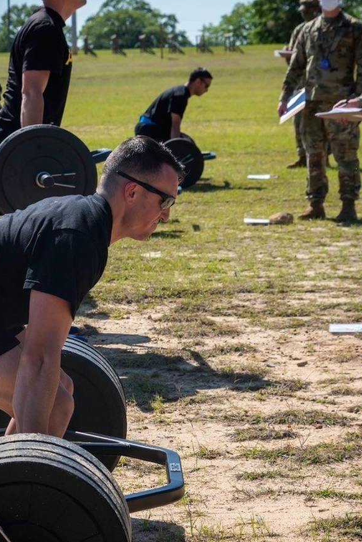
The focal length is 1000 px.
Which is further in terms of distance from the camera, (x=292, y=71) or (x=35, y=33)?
(x=292, y=71)

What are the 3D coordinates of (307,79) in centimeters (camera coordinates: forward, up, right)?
(1373, 261, 172)

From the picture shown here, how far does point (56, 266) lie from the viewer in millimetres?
3396

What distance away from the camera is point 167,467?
13.1 feet

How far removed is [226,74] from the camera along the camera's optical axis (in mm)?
51241

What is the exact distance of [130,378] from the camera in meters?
6.86

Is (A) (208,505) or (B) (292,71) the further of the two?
(B) (292,71)

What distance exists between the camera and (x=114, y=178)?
149 inches

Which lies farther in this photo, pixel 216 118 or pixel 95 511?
pixel 216 118

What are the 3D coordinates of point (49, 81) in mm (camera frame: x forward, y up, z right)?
(6891, 1302, -905)

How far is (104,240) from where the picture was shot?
3.58 metres

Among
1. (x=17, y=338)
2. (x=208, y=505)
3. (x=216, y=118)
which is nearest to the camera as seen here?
(x=17, y=338)

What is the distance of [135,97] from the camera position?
40112 millimetres

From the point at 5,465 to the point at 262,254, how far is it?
8396 mm

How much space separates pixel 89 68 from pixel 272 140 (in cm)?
3216

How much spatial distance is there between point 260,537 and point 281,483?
656mm

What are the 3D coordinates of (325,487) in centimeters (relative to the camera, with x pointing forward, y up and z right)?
(509, -111, 74)

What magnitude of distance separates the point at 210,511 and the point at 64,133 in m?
2.78

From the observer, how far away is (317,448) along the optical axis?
5615 mm

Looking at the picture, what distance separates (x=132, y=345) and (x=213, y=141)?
18.2m

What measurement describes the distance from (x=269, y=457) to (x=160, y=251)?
6.33m

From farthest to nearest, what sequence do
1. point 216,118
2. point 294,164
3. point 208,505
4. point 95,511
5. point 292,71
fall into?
point 216,118 > point 294,164 > point 292,71 > point 208,505 > point 95,511

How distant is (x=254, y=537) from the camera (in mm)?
4503
